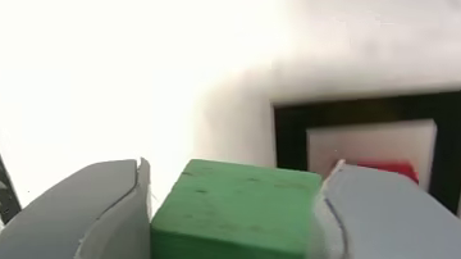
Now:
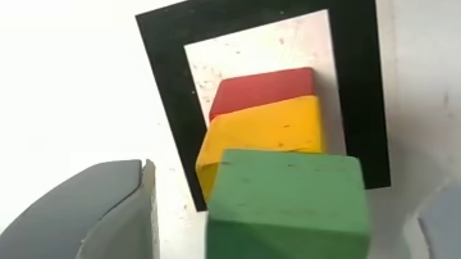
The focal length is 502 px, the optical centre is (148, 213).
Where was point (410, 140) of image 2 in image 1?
out of view
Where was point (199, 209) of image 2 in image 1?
hidden
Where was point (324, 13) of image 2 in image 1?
[430, 122]
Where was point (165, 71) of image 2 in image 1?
[286, 146]
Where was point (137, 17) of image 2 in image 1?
[273, 104]
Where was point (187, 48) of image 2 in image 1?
[309, 131]
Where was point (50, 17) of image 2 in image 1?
[194, 90]
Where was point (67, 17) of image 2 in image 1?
[209, 93]
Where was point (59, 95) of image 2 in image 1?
[183, 152]
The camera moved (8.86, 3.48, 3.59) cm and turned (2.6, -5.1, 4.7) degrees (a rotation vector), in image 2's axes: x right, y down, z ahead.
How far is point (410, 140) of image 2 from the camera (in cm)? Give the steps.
Match in image 1: out of view, so can't triangulate
Depth ≈ 22.3 cm
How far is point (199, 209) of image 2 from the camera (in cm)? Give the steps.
Match in image 1: hidden, so can't triangulate
Depth ≈ 27.3 cm
